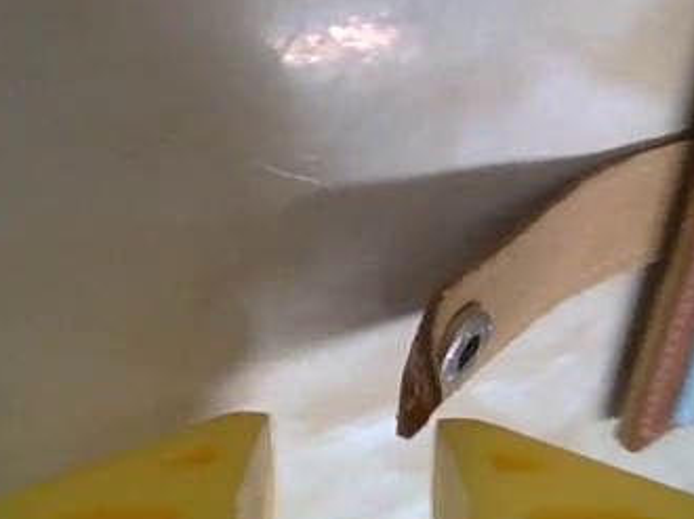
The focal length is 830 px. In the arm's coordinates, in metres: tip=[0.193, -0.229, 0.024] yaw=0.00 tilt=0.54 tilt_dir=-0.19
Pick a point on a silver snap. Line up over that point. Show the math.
Silver snap: pixel (463, 343)
Where the gripper would land: (300, 379)
Error right in the picture ≈ 0.018 m
Error up in the picture ≈ 0.004 m
Picture right, in the arm's axes = (cos(yaw), sin(yaw)) = (cos(0.00), sin(0.00)) = (1.000, 0.000)
Picture up, in the arm's axes = (-sin(yaw), cos(yaw)) = (0.000, 1.000)
Move = error right * picture right + error up * picture up = 0.018 * (1.000, 0.000) + 0.004 * (0.000, 1.000) = (0.018, 0.004) m
Goal = tip + move = (0.193, -0.229) + (0.018, 0.004) = (0.211, -0.225) m
Length of the move = sqrt(0.018^2 + 0.004^2) = 0.018 m
Lined up before the move (within 0.02 m)? 0.018 < 0.02, so yes
